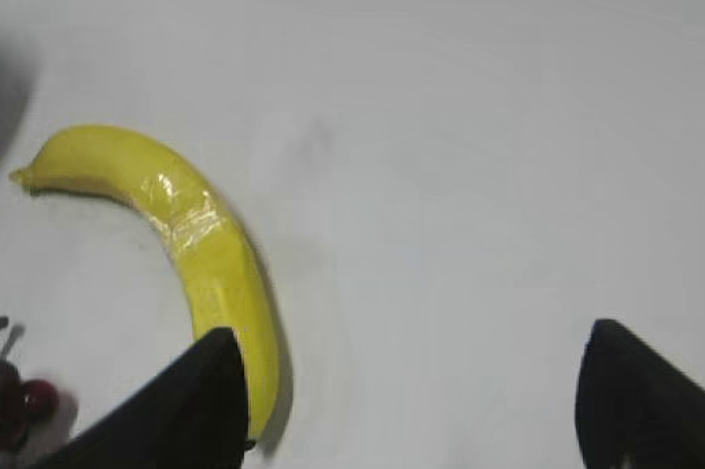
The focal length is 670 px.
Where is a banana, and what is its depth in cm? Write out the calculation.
Pixel: (115, 163)
Edge pixels: (64, 130), (278, 364)
Apparent span = √((278 − 64)² + (364 − 130)²) = 317 px
Physical span ≈ 14.5 cm
Depth = focal length × physical span / apparent span = 670 × 14.5 / 317 = 30.6 cm
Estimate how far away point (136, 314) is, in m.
0.303
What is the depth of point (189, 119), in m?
0.336
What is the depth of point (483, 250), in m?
0.321
